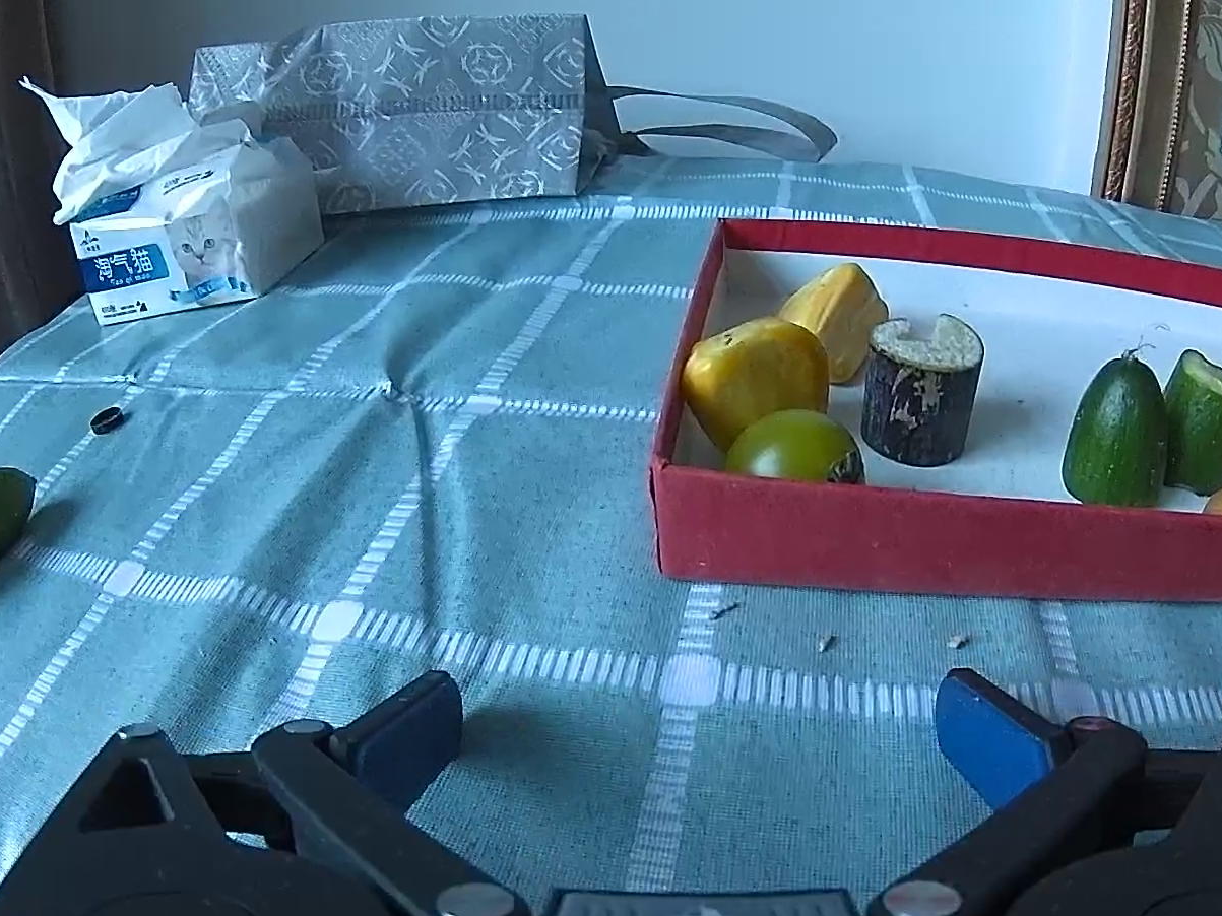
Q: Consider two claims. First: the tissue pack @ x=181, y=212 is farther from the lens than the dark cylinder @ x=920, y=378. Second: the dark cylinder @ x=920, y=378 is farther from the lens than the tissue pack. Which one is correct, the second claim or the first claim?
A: The first claim
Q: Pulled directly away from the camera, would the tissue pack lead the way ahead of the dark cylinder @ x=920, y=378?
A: Yes
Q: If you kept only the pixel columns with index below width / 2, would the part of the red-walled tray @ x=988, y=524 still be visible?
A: No
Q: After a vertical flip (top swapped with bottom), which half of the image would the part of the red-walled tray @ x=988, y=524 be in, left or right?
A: Right
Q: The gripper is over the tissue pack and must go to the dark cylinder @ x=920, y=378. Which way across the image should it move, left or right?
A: Right
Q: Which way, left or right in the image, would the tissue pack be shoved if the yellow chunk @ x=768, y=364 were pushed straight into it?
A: Left
